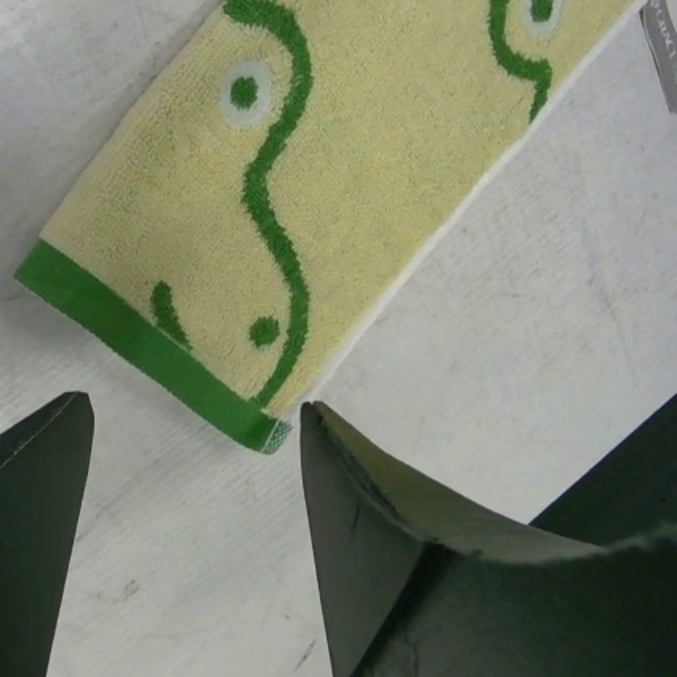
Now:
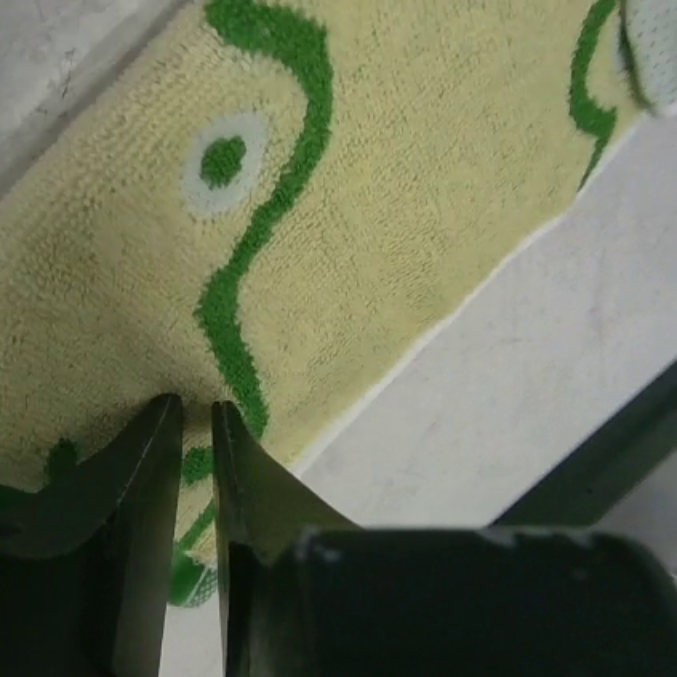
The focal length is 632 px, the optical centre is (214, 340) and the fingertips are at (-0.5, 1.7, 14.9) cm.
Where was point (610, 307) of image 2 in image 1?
[612, 280]
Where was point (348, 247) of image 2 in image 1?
[344, 158]
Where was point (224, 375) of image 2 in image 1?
[273, 254]
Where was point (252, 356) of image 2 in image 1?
[290, 240]
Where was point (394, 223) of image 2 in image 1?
[376, 143]
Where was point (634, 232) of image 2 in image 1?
[612, 209]
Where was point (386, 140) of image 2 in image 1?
[355, 83]
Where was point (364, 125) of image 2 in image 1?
[336, 74]
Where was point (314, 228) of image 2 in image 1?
[316, 142]
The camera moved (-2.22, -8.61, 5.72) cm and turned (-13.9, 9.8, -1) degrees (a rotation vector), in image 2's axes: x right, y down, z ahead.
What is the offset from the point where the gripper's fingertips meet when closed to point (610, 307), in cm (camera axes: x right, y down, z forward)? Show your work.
Match in image 1: (612, 280)
Lens distortion: small
Without the rotation = (612, 280) rotated by (13.9, -9.8, 1) degrees = (492, 137)
Parallax in y = 137 − 307 = -170 px
Pixels from centre = 137 − 340 = -203 px
Depth = (focal length × move down − pixels from centre × move ahead) ÷ parallax = (632 × (-8.61) − (-203) × 5.72) ÷ (-170) = (-5441.52 − (-1161.16)) ÷ (-170) = -4280.36 ÷ (-170) = 25.2 cm
Right of the camera ≈ 16.0 cm
Down from the camera ≈ -1.3 cm
Offset = (right, down, depth) − fingertips = (16.0, -1.3, 25.2) − (-0.5, 1.7, 14.9) = (16.5, -3.0, 10.3) cm
Between the fingers? no
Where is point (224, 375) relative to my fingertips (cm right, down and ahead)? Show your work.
Match in image 1: (273, 254)
Lens distortion: small
Without the rotation = (273, 254) rotated by (13.9, -9.8, 1) degrees = (167, 89)
Parallax in y = 89 − 375 = -286 px
Pixels from centre = 89 − 340 = -251 px
Depth = (focal length × move down − pixels from centre × move ahead) ÷ parallax = (632 × (-8.61) − (-251) × 5.72) ÷ (-286) = (-5441.52 − (-1435.72)) ÷ (-286) = -4005.8 ÷ (-286) = 14.0 cm
Right of the camera = (x − centre x) × depth ÷ focal length = (224 − 214) × 14.0 ÷ 632 = 0.2 cm
Down from the camera = (y − centre y) × depth ÷ focal length = (375 − 340) × 14.0 ÷ 632 = 0.8 cm
Offset = (right, down, depth) − fingertips = (0.2, 0.8, 14.0) − (-0.5, 1.7, 14.9) = (0.7, -0.9, -0.9) cm
Between the fingers? maybe
